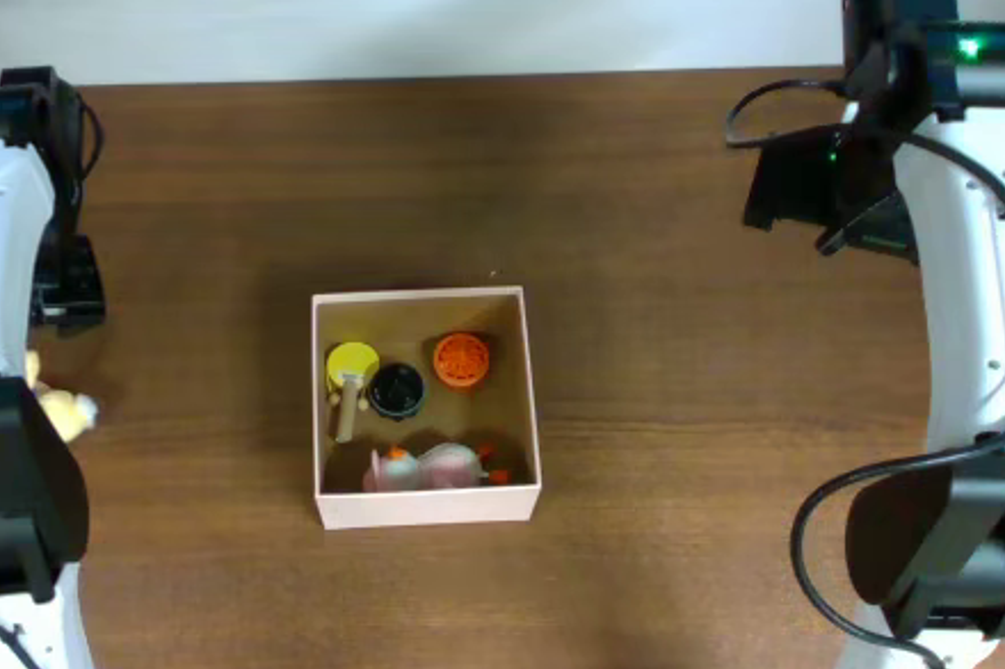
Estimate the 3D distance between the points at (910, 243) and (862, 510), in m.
0.235
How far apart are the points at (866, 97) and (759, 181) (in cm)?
17.8
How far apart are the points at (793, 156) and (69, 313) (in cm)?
54.8
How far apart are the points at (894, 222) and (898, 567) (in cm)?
29.0
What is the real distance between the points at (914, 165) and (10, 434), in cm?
48.9
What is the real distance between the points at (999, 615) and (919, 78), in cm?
28.1
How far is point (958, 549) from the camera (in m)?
0.498
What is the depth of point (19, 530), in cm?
56.0
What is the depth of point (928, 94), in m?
0.530
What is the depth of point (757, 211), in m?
0.752
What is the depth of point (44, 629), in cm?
59.4
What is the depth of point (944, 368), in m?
0.523
